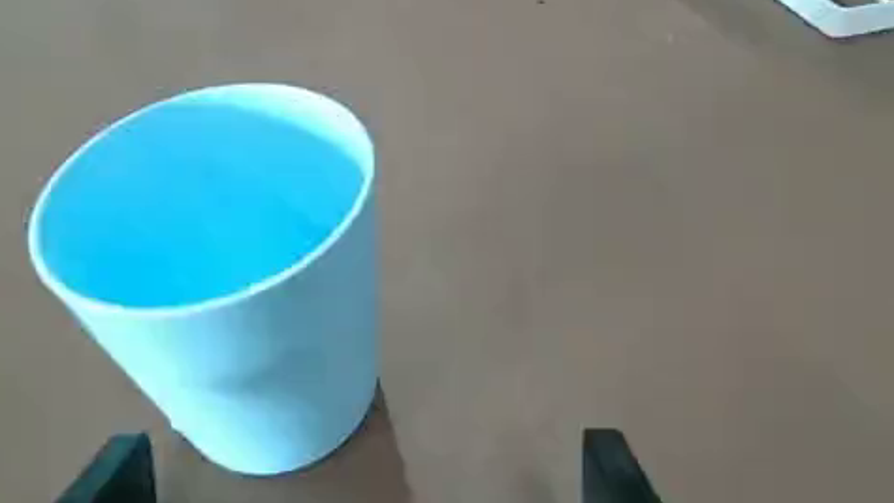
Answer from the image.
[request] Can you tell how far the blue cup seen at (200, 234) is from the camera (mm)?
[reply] Approx. 203 mm.
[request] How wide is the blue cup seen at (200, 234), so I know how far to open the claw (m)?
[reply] Approx. 0.070 m.
